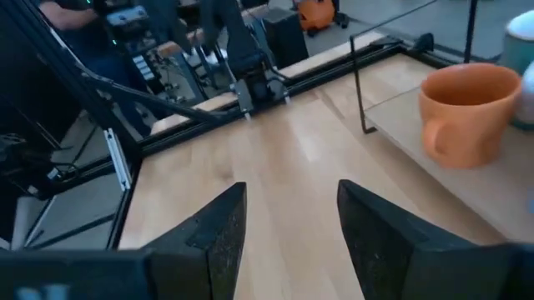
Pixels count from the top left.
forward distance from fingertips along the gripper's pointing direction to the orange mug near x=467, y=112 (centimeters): 16.0
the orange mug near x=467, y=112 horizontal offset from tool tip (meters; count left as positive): -0.182
